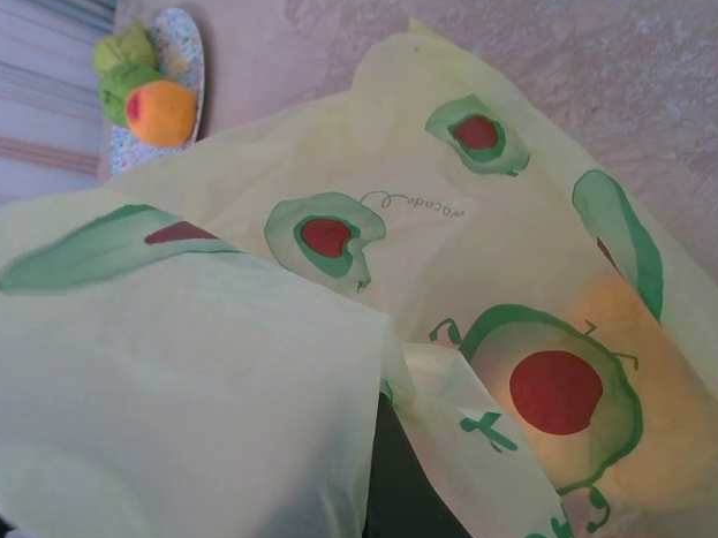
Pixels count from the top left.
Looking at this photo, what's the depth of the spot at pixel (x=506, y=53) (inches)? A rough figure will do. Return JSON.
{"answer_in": 9}

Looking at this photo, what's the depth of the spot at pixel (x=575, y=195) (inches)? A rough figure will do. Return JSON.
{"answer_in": 8}

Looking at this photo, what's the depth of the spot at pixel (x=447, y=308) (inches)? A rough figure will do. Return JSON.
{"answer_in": 9}

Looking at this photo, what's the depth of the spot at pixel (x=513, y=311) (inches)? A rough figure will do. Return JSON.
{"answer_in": 9}

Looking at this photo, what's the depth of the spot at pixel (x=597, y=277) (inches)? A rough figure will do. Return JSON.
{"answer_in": 8}

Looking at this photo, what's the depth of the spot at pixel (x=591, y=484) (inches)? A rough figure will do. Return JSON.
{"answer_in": 7}

